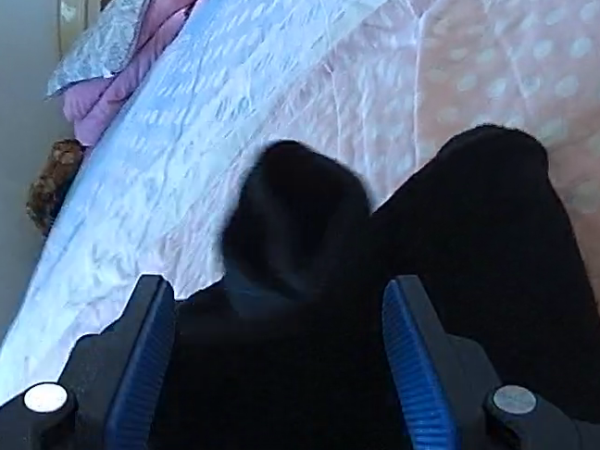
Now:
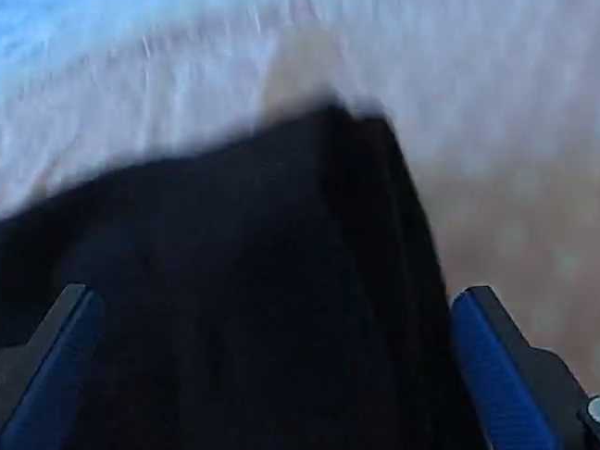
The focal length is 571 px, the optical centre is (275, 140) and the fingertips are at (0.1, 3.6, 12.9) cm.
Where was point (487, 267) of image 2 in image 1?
out of view
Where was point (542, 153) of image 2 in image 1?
out of view
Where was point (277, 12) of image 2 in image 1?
out of view
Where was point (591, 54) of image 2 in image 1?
out of view
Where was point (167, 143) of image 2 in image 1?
[360, 156]
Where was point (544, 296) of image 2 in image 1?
out of view
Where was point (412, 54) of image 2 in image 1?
out of view
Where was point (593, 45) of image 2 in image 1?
out of view
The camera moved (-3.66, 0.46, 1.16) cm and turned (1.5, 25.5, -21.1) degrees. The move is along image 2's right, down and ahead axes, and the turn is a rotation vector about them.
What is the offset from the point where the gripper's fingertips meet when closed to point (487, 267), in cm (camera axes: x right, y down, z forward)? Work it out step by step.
Same point in image 1: out of view, so can't triangulate
Depth by eye ≈ 14.4 cm
Right of the camera ≈ 5.7 cm
Down from the camera ≈ 3.4 cm
Offset = (right, down, depth) − fingertips = (5.7, 3.4, 14.4) − (0.1, 3.6, 12.9) = (5.6, -0.2, 1.5) cm
Between the fingers? no
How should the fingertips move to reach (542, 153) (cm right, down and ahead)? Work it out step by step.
Same point in image 1: out of view, so can't triangulate
Depth by eye ≈ 17.2 cm
Right of the camera ≈ 8.7 cm
Down from the camera ≈ 0.4 cm
Offset = (right, down, depth) − fingertips = (8.7, 0.4, 17.2) − (0.1, 3.6, 12.9) = (8.6, -3.2, 4.3) cm
Between the fingers? no
